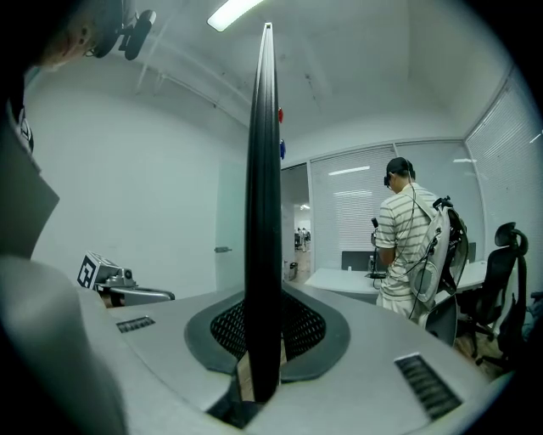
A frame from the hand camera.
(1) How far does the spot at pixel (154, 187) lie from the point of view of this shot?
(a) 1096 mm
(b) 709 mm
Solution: (a)
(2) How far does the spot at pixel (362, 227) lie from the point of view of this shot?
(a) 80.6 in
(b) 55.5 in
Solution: (b)
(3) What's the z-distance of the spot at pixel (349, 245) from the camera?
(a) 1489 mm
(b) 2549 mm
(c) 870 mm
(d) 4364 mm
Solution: (a)
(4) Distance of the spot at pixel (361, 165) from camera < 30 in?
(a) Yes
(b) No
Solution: (b)
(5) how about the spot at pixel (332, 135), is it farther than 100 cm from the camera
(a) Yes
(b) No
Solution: (a)
